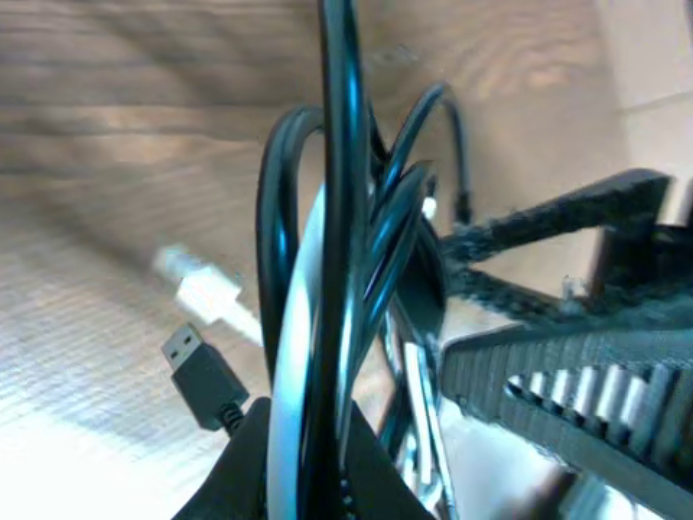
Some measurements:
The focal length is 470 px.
Q1. Depth to the white plug at 197,286, please. Report lengths in cm.
A1. 25

Q2. What is the distance between the camera and pixel 371,434? Report lengths in cm.
A2. 8

Q3. Which is farther from the spot the photo was taken from, pixel 163,305 or pixel 575,223?
A3. pixel 163,305

Q4. What is the distance between the camera and pixel 168,52? Report lengths in cm.
A4. 24

